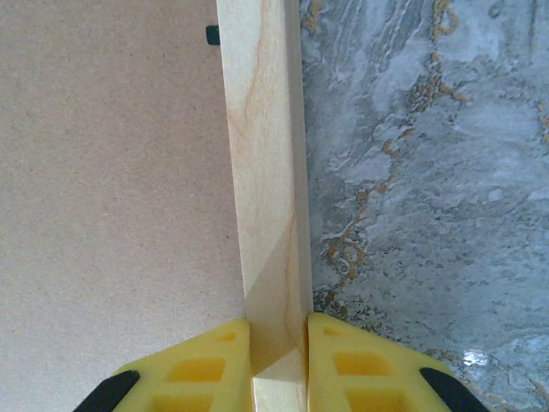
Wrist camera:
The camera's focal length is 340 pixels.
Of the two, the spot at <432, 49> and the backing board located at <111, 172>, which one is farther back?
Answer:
backing board located at <111, 172>
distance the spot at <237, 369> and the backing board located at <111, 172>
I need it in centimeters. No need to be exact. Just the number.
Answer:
8
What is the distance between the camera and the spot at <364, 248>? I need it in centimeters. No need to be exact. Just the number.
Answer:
9
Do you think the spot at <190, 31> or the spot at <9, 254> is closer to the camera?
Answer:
spot at <190, 31>
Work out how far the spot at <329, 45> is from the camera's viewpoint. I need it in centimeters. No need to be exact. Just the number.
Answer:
8
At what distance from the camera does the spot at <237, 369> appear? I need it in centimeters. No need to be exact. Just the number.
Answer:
6
